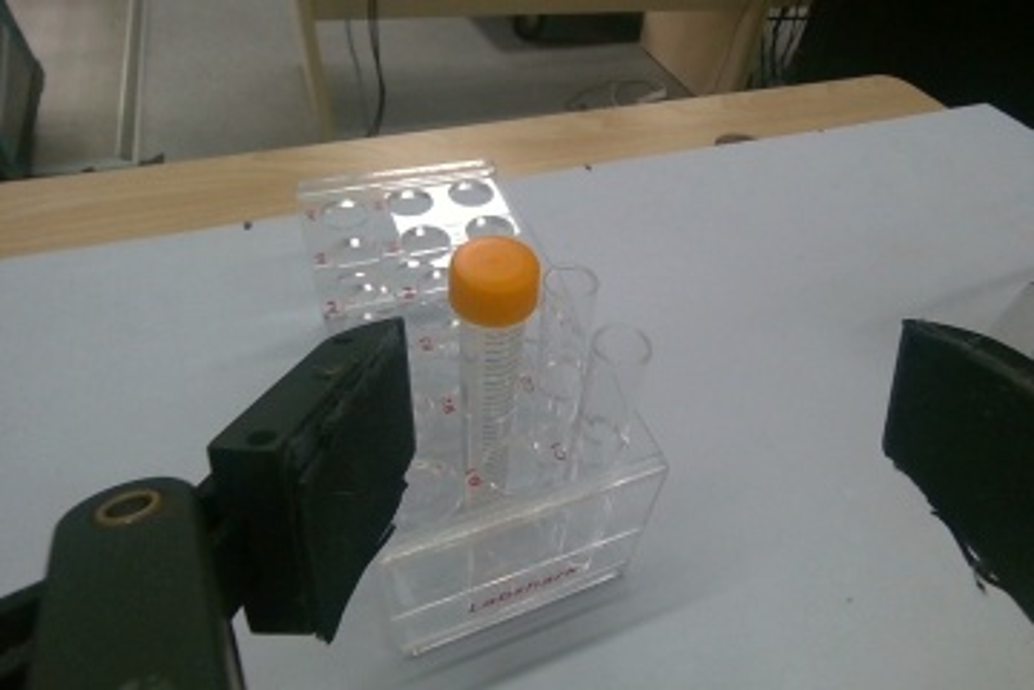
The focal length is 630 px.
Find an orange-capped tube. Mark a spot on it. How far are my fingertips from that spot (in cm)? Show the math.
Where the fingertips would meet: pixel (641, 356), depth ~ 11.2 cm
Orange-capped tube: pixel (495, 265), depth ~ 14.2 cm
Forward = object depth - fingertip depth = 14.2 - 11.2 = 3.0 cm
Right of the fingertips ~ -3.0 cm
Down from the fingertips ~ -2.0 cm
Straight-line distance = sqrt(forward**2 + right**2 + down**2) = sqrt(3.0**2 + (-3.0)**2 + (-2.0)**2) = 4.7 cm
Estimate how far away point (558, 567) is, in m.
0.193
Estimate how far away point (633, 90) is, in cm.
200.6
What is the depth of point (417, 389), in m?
0.180
